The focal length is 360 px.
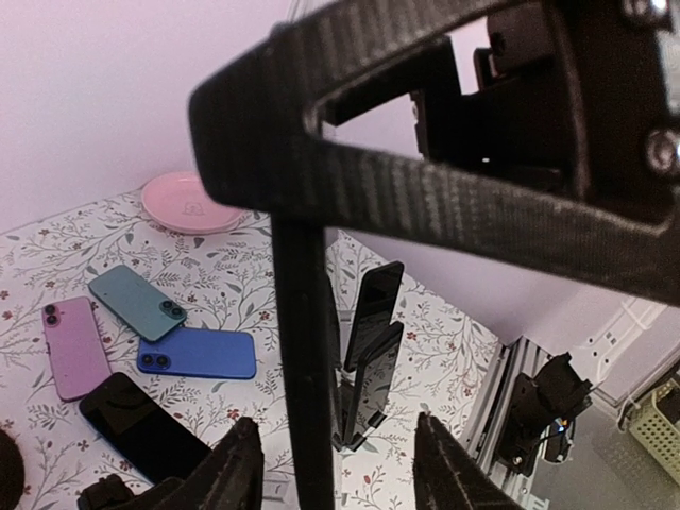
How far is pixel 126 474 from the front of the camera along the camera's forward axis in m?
0.267

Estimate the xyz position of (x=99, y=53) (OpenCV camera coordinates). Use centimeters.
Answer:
(-36.2, -30.0, 41.7)

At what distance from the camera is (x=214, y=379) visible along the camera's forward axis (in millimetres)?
393

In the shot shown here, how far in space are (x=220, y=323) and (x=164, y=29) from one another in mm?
486

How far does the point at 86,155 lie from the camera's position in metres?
0.500

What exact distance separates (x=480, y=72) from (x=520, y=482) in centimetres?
50.5

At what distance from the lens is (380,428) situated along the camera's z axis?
1.347 feet

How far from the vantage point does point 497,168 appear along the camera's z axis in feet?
0.367

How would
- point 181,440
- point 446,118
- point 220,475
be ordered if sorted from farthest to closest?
point 181,440 → point 446,118 → point 220,475

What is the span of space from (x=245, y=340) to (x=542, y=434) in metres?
0.465

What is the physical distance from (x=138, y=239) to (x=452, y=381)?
21.39 inches

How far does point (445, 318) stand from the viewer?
2.067ft

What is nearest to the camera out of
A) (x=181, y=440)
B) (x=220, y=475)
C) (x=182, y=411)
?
(x=220, y=475)

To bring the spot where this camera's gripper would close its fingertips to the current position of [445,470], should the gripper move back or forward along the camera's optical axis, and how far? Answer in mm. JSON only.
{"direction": "back", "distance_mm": 29}

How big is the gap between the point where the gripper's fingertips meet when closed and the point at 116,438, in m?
0.318

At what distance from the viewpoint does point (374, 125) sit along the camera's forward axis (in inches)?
26.93

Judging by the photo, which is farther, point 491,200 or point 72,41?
point 72,41

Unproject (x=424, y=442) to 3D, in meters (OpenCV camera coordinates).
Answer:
(0.022, 0.048, 0.079)

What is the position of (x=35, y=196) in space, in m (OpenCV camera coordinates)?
(-0.492, -0.089, 0.448)

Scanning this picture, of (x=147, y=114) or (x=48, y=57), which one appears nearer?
(x=48, y=57)

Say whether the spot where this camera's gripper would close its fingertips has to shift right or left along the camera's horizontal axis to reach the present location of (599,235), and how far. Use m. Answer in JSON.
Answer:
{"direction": "right", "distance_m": 0.032}

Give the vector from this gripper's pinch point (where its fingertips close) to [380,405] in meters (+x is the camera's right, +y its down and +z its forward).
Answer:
(0.051, 0.129, 0.301)

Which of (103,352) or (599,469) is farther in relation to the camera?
(599,469)

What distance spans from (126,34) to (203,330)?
0.470 metres

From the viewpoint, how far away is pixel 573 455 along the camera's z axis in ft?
1.434

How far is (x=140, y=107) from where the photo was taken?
54.1 cm

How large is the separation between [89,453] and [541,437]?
1.953 feet
